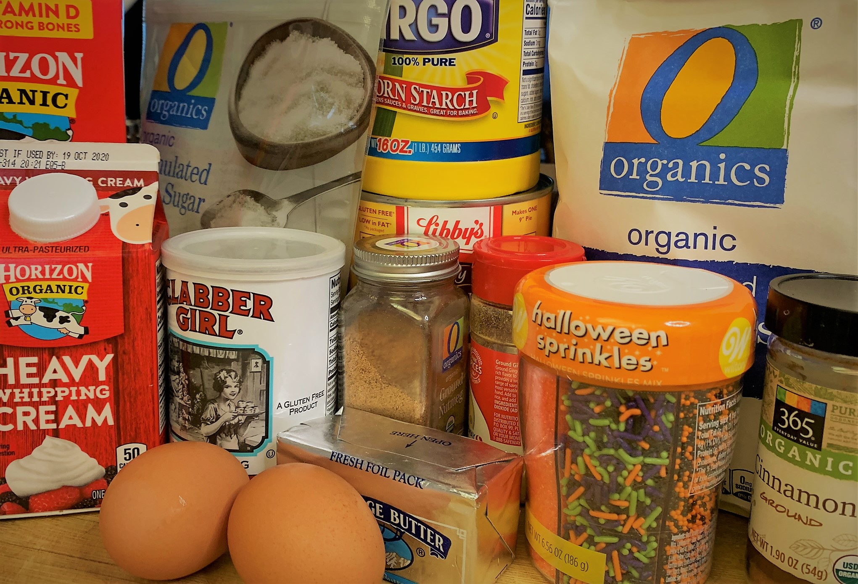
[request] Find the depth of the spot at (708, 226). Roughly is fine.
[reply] 14 in
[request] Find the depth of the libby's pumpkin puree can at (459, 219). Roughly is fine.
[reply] 16 in
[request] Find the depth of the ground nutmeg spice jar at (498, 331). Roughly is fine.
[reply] 15 in
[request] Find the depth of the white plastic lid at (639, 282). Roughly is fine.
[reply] 13 in
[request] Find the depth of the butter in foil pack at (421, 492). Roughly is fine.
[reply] 13 in
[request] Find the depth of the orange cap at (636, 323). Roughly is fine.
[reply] 12 in
